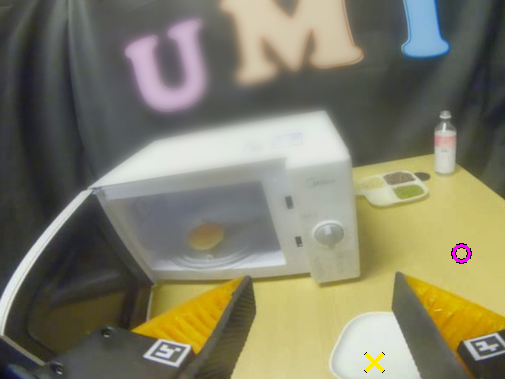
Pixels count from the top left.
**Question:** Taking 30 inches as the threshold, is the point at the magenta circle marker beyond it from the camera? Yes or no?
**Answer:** no

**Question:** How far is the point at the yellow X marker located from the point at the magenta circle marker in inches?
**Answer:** 10.3 inches

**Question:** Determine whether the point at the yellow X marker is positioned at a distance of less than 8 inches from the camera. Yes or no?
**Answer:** no

